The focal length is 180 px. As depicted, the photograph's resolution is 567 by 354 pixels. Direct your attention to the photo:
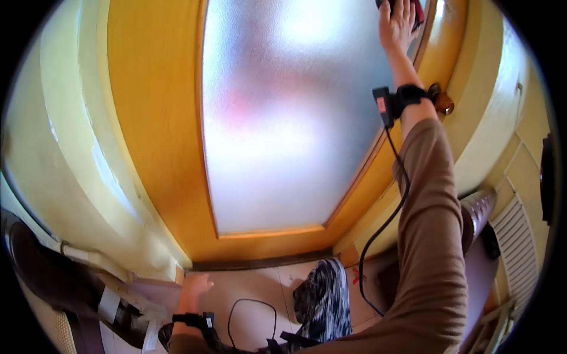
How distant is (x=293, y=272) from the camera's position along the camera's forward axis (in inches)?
35.59

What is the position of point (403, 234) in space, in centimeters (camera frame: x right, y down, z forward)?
(16.6, 7.4, 19.0)

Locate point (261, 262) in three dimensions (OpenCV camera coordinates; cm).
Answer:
(-8.3, 42.5, 85.5)

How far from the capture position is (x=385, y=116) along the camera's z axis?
24.5cm

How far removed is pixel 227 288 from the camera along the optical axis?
701 millimetres

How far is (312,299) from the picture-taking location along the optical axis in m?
0.46

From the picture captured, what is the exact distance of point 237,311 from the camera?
0.59 meters

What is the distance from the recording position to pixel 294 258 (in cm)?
91.5

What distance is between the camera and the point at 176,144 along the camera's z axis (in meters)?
0.32

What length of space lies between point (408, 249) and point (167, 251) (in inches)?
28.57

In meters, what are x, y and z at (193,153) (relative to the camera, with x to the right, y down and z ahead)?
(-0.169, -0.052, 0.338)

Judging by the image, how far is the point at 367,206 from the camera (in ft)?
2.40

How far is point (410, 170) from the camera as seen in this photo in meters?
0.20
